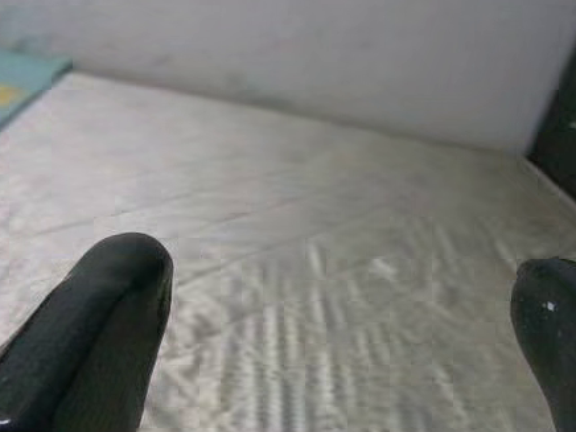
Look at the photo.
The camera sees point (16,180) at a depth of seventy-nine centimetres.
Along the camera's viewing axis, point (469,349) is sixty-seven centimetres out.
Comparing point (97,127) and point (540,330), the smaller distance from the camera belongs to point (540,330).
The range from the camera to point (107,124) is one hundred two centimetres.
